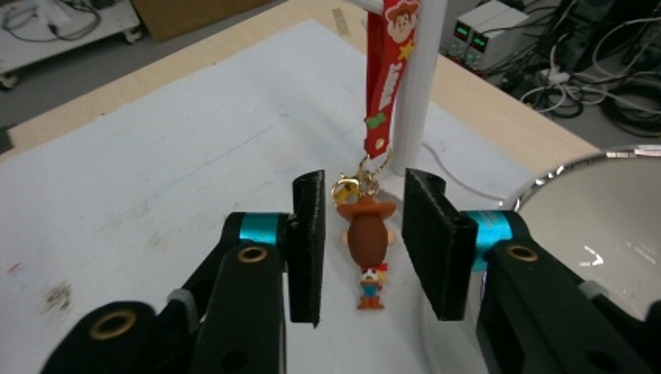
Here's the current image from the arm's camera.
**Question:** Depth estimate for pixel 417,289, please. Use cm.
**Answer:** about 21.9 cm

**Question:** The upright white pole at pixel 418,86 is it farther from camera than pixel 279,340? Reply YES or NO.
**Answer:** YES

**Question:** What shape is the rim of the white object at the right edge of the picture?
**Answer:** Its rim is curved, like part of a circle.

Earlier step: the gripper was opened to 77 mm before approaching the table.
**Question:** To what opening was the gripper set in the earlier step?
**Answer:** 77 mm

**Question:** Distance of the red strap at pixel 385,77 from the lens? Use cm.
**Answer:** about 17.2 cm

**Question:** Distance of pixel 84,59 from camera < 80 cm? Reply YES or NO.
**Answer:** NO

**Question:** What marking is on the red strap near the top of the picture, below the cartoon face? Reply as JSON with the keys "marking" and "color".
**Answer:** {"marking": "lettering", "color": "white"}

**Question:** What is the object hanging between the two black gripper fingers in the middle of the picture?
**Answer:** It is a keychain with a small cartoon figure wearing a brown hat.

